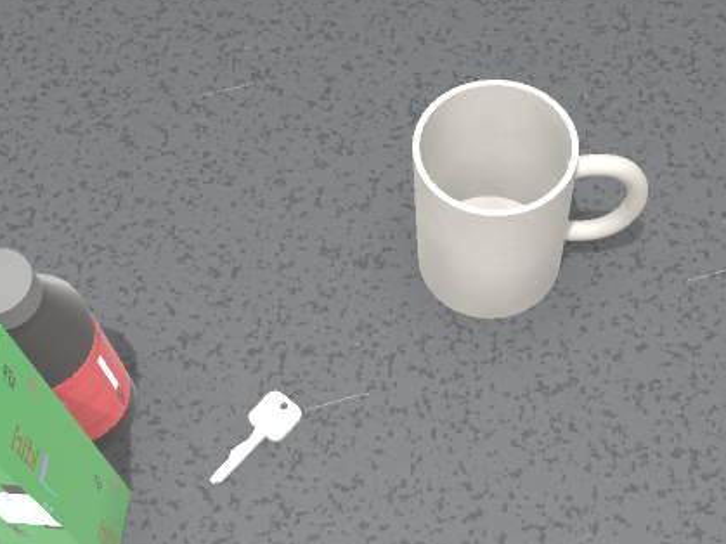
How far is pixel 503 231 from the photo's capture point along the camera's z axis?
1.620ft

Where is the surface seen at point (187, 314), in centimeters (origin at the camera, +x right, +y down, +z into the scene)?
(-8.8, 2.2, 57.9)

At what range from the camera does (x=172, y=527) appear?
52.5cm

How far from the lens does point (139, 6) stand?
0.684 m

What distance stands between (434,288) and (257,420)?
4.30 inches

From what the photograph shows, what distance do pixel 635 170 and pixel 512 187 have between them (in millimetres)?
87

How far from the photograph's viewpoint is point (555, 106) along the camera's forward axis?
509 millimetres

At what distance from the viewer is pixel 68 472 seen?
1.484 feet

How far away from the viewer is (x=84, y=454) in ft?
1.538

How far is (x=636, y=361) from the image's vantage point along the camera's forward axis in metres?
0.549

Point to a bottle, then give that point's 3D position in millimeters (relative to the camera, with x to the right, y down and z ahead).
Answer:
[52,338], at (-125, 27, 465)

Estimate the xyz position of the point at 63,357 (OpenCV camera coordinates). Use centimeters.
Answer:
(-12.2, 3.5, 47.1)

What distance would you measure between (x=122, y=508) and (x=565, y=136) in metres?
0.264

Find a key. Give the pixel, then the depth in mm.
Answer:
(264, 425), 543 mm

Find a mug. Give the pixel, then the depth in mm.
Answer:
(503, 168), 574 mm

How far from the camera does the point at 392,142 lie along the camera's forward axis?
62.3 cm
